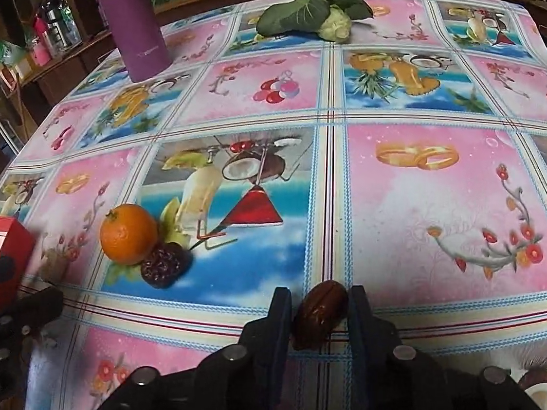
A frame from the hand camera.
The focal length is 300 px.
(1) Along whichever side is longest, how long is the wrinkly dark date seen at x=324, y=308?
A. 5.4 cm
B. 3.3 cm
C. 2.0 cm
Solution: B
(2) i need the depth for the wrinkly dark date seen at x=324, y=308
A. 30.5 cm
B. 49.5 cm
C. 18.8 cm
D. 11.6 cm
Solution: D
